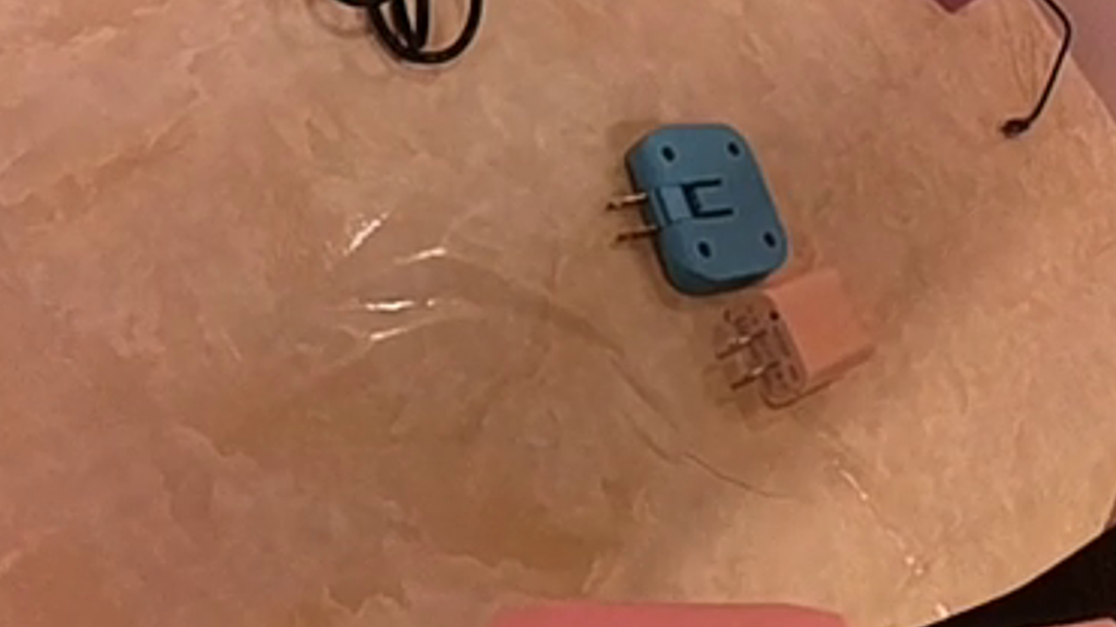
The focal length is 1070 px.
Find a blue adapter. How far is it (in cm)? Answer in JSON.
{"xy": [704, 203], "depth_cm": 40.3}
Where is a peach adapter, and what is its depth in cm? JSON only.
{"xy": [788, 342], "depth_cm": 38.8}
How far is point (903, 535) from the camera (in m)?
0.42
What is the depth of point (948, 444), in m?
0.46
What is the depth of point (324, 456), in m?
0.29
